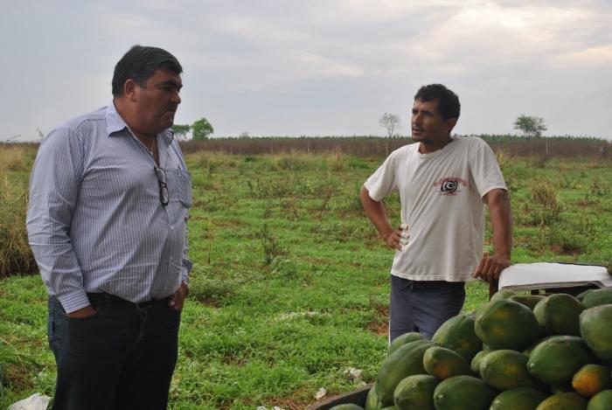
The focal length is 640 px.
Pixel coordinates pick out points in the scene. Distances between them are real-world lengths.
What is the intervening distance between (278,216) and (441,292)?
8.36m

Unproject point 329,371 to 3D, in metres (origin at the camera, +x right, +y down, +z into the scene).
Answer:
(0.17, 1.21, 4.62)

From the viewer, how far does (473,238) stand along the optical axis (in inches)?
125

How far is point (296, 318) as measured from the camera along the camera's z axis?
577 centimetres

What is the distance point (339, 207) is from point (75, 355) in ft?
31.6

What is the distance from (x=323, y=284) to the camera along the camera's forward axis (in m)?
7.05

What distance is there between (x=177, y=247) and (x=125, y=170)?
1.25 ft

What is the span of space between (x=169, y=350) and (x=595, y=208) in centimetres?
1123

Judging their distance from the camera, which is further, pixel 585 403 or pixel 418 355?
pixel 418 355

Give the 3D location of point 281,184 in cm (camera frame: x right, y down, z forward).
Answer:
(-58, -50, 1526)

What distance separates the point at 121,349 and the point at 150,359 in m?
0.20

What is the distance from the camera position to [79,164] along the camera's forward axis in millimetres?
2318

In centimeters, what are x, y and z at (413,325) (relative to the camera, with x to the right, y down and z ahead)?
(57, 64, 335)

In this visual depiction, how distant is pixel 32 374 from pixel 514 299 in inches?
142

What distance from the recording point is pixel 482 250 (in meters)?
3.23

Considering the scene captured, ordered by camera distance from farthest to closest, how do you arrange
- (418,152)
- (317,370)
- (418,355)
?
(317,370) > (418,152) > (418,355)

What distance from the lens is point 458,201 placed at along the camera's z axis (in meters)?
3.18

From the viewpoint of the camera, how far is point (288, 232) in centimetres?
1000

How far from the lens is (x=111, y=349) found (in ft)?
7.79

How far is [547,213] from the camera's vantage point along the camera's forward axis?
10.9 m

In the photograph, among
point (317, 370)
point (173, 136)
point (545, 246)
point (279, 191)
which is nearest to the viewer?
point (173, 136)

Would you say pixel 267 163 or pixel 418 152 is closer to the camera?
pixel 418 152

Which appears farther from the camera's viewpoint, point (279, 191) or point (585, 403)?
point (279, 191)
